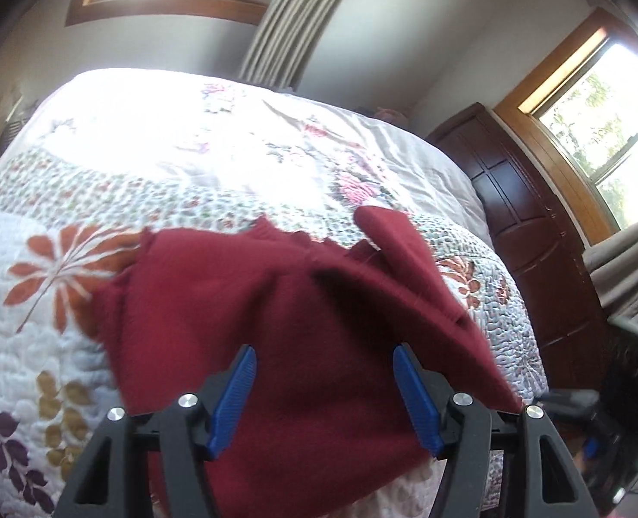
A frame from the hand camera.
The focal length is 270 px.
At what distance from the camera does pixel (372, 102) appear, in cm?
That's 165.2 centimetres.
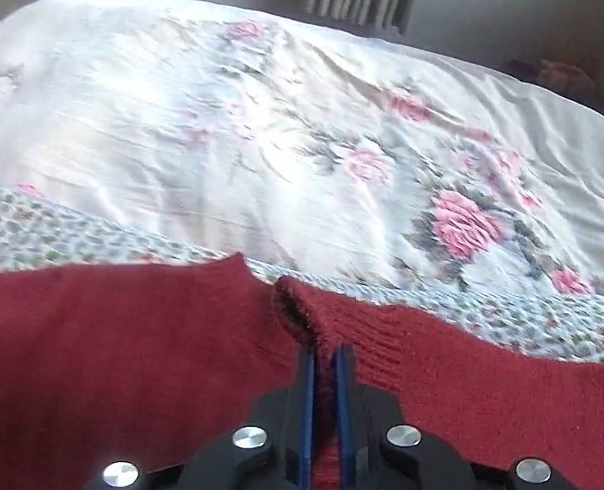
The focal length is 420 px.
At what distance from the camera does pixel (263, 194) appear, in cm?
That's 60.1 centimetres.
